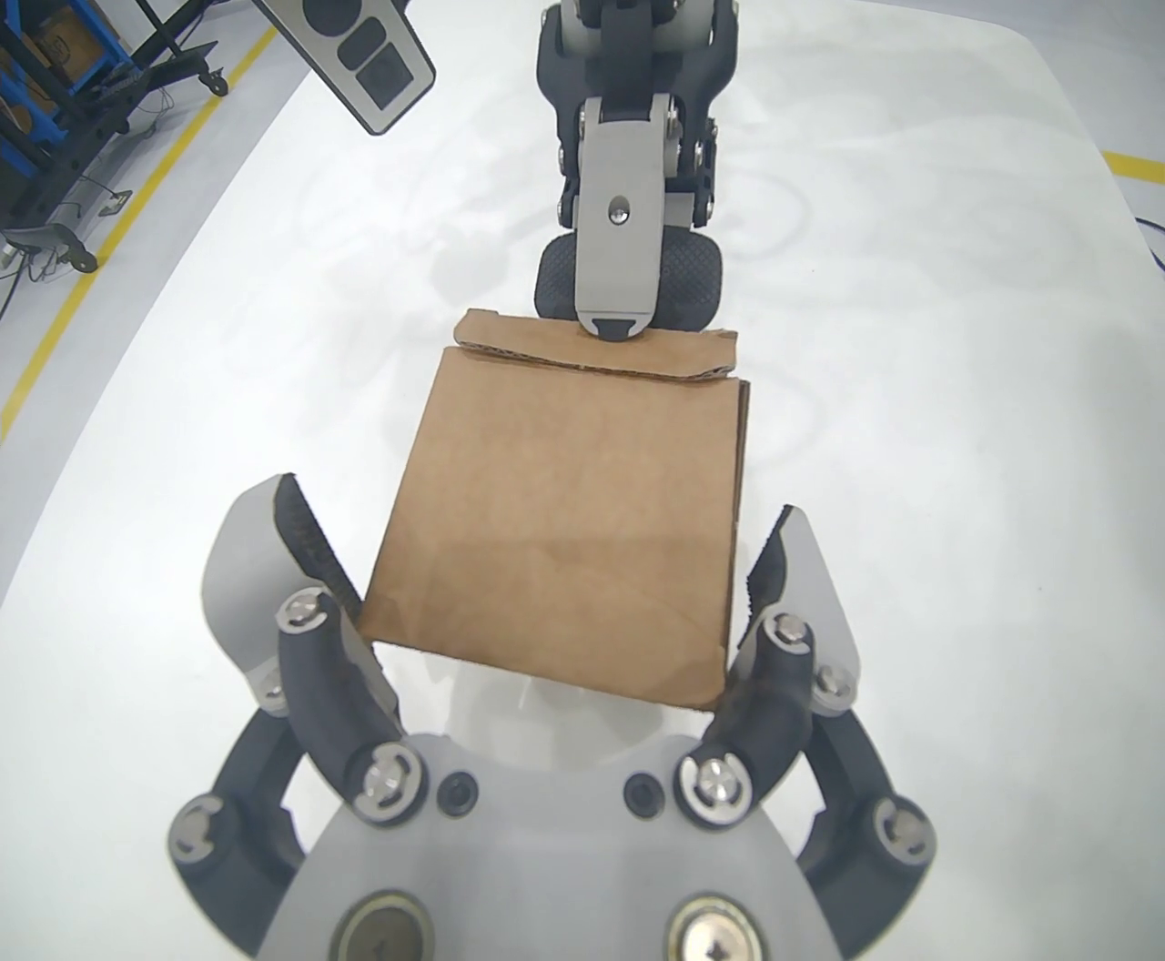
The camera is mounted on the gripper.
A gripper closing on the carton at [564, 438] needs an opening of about 0.08 m.
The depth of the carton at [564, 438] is 0.11 m.
